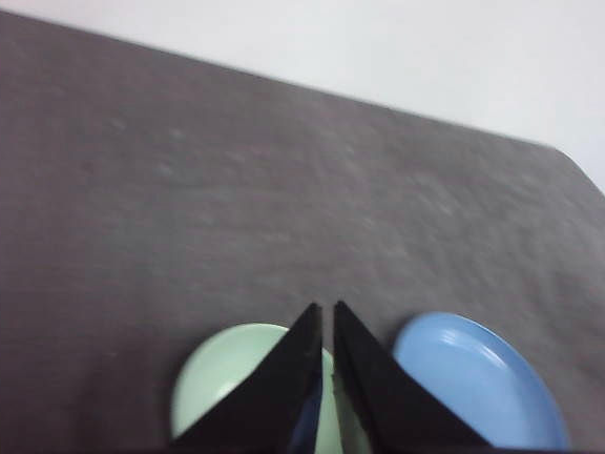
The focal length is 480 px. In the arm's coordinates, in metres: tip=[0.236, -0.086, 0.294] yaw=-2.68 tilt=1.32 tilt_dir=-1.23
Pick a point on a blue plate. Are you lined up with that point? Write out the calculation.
Blue plate: pixel (478, 386)
Where the gripper would land, going straight down: below the picture
Gap right in the picture ≈ 0.289 m
Gap up in the picture ≈ 0.211 m
Picture right, in the arm's axes = (cos(yaw), sin(yaw)) = (cos(-2.68), sin(-2.68)) = (-0.895, -0.445)
Picture up, in the arm's axes = (-sin(yaw), cos(yaw)) = (0.445, -0.895)
Move = gap right × picture right + gap up × picture up = 0.289 × (-0.895, -0.445) + 0.211 × (0.445, -0.895) = (-0.165, -0.317) m
Target = tip + move = (0.236, -0.086) + (-0.165, -0.317) = (0.071, -0.403) m
Distance to move = √((-0.165)² + (-0.317)²) = 0.357 m
Lined up (within 0.02 m)? 0.357 ≥ 0.02, so no
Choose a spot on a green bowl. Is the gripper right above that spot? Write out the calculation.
Green bowl: pixel (222, 380)
Where the gripper would land, going straight down: below the picture
Gap right in the picture ≈ 0.017 m
Gap up in the picture ≈ 0.136 m
Picture right, in the arm's axes = (cos(yaw), sin(yaw)) = (cos(-2.68), sin(-2.68)) = (-0.895, -0.445)
Picture up, in the arm's axes = (-sin(yaw), cos(yaw)) = (0.445, -0.895)
Move = gap right × picture right + gap up × picture up = 0.017 × (-0.895, -0.445) + 0.136 × (0.445, -0.895) = (0.045, -0.129) m
Target = tip + move = (0.236, -0.086) + (0.045, -0.129) = (0.281, -0.215) m
Distance to move = √(0.045² + (-0.129)²) = 0.137 m
Lined up (within 0.02 m)? 0.137 ≥ 0.02, so no
